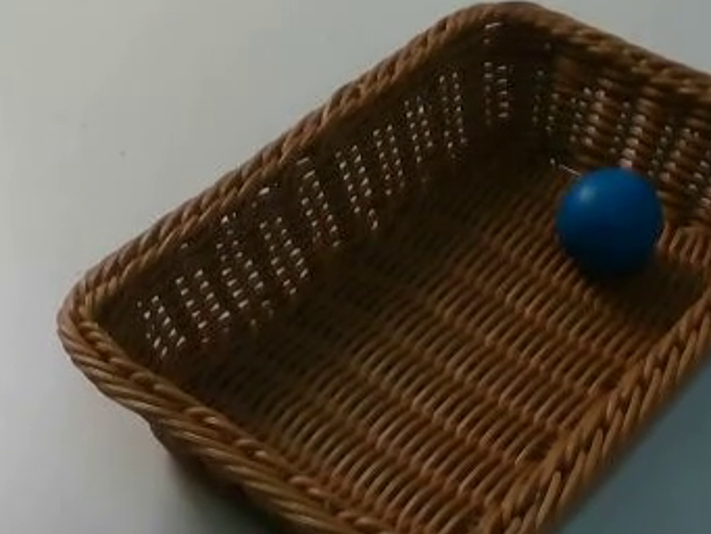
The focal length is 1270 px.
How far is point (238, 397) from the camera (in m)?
0.516
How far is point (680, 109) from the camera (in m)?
0.564
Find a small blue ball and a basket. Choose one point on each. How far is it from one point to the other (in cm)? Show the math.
Small blue ball: at (609, 217), depth: about 53.8 cm
Basket: at (359, 332), depth: about 54.2 cm
Offset across the image: about 11.6 cm
Depth offset = 54.2 - 53.8 = 0.4 cm
Distance = sqrt(offset across the image^2 + depth offset^2) = sqrt(11.6^2 + 0.4^2) = 11.6 cm
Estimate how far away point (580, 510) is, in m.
0.487
